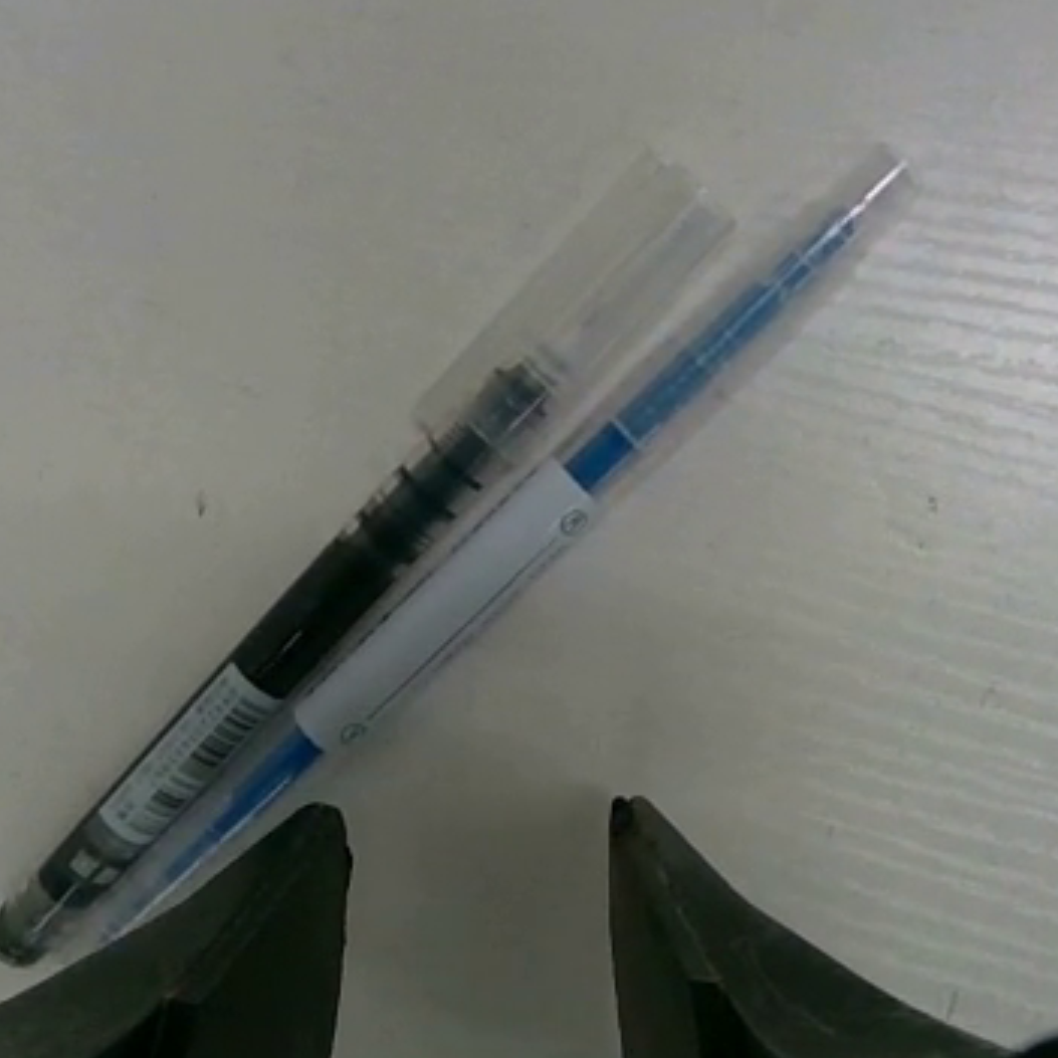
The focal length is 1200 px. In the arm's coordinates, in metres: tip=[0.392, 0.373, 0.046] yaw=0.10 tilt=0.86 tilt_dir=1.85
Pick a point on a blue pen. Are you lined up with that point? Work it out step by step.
Blue pen: pixel (550, 510)
Where the gripper would land, going straight down: (498, 812)
Error right in the picture ≈ 0.008 m
Error up in the picture ≈ 0.039 m
Picture right, in the arm's axes = (cos(yaw), sin(yaw)) = (cos(0.10), sin(0.10)) = (0.995, 0.100)
Picture up, in the arm's axes = (-sin(yaw), cos(yaw)) = (-0.100, 0.995)
Move = error right × picture right + error up × picture up = 0.008 × (0.995, 0.100) + 0.039 × (-0.100, 0.995) = (0.004, 0.040) m
Goal = tip + move = (0.392, 0.373) + (0.004, 0.040) = (0.396, 0.413) m
Length of the move = √(0.004² + 0.040²) = 0.040 m
Lined up (within 0.02 m)? 0.040 ≥ 0.02, so no
